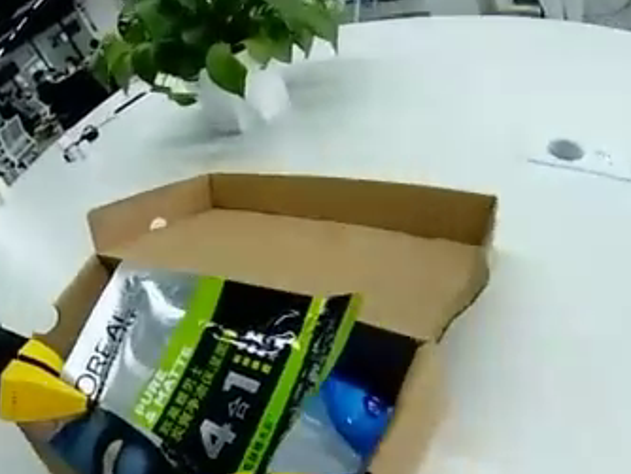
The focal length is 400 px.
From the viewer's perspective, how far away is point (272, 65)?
1.944ft

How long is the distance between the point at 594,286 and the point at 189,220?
1.225 ft

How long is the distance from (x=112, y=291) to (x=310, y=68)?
68.3cm

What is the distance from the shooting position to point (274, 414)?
0.407ft

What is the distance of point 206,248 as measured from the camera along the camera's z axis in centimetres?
31.0

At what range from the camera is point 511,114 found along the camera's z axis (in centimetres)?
43.6

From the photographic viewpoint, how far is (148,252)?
0.307m

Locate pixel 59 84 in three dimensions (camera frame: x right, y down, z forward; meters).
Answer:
(-1.842, -1.244, 2.395)

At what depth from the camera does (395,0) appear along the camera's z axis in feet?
12.995

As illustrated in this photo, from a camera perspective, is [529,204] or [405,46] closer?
[529,204]

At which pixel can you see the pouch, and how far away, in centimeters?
[212,374], 14.6 centimeters

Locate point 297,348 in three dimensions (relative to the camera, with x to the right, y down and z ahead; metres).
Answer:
(-0.006, 0.039, 0.136)

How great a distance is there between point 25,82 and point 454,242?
6.815 m

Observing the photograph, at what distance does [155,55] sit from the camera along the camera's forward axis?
47.4 centimetres

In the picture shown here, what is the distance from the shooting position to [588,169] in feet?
1.089

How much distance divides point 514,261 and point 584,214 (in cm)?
9.3

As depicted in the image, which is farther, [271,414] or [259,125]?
[259,125]

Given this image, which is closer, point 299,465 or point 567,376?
point 299,465
